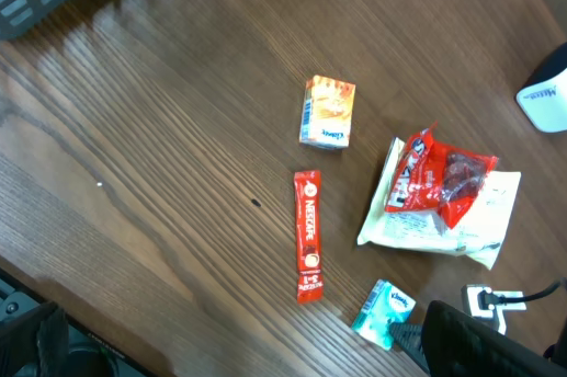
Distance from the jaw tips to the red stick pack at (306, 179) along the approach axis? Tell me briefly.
30.9 centimetres along the approach axis.
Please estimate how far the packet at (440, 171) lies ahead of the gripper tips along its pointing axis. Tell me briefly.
About 29.6 centimetres, forward only.
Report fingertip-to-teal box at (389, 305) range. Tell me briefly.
My estimate: 40.3 centimetres.
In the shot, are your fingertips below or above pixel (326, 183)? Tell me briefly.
In the shot, the fingertips are below pixel (326, 183).
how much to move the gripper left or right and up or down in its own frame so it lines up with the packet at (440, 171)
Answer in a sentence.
It's 21.8 centimetres right and 7.8 centimetres down in the gripper's frame.
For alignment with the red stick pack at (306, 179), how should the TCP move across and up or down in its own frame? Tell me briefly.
It's 7.1 centimetres right and 9.3 centimetres down.
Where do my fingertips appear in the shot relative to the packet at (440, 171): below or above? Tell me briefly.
In the shot, the fingertips are below the packet at (440, 171).
